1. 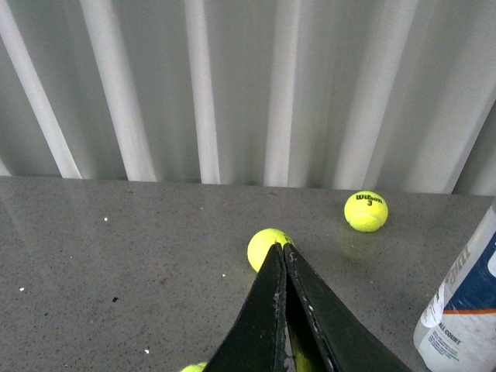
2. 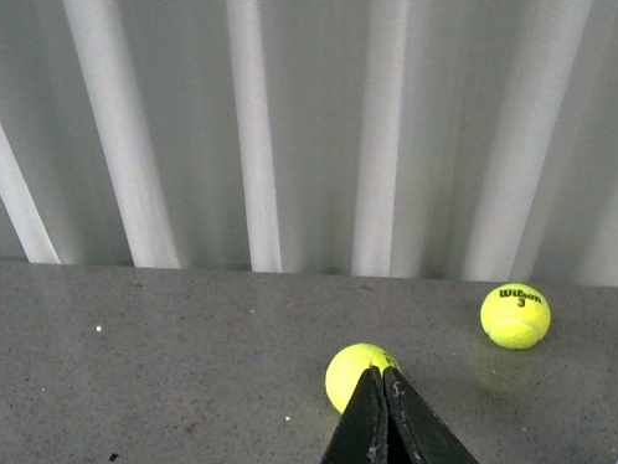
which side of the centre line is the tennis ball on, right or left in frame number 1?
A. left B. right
B
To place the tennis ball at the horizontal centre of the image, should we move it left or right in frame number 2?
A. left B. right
A
